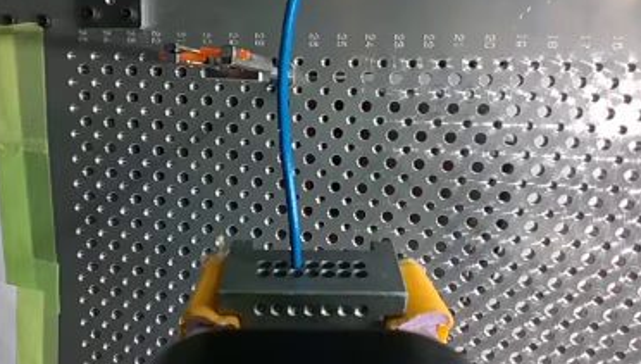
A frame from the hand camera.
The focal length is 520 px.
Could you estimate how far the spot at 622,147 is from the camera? 35.5 cm.
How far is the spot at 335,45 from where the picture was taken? 37.2 cm.
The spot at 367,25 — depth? 36.7 cm.
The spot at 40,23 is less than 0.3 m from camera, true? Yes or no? No.
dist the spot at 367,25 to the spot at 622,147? 19.0 cm.
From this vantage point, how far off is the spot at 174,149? 40.1 cm.
